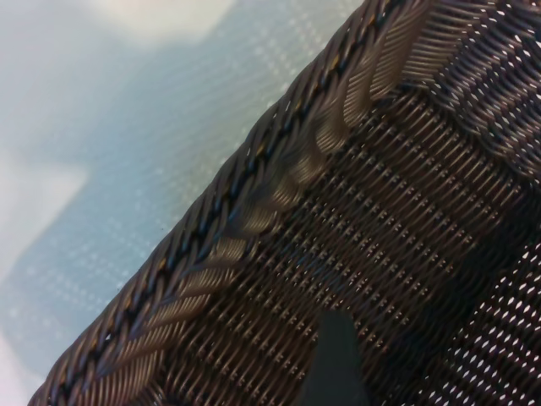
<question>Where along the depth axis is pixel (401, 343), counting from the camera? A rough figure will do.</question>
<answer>262 mm</answer>
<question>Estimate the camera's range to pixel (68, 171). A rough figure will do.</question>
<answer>246 mm</answer>
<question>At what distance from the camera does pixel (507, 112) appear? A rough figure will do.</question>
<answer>244 mm</answer>
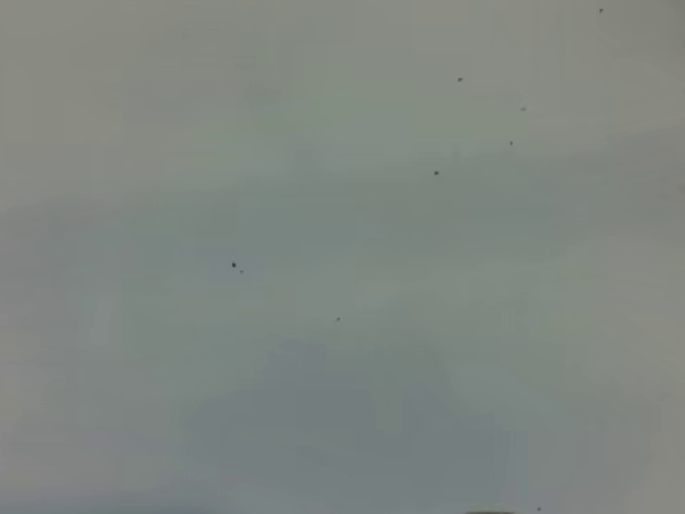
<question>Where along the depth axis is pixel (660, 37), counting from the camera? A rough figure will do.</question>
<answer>425 mm</answer>
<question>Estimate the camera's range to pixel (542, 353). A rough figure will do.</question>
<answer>334 mm</answer>
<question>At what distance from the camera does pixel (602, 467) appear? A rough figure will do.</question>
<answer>309 mm</answer>
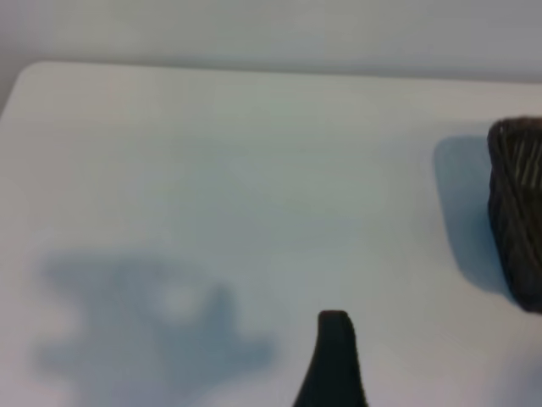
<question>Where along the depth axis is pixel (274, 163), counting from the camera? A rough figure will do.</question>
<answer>553 mm</answer>
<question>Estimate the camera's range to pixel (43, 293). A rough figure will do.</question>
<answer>432 mm</answer>
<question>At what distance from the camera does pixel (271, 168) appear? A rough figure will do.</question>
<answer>548 mm</answer>
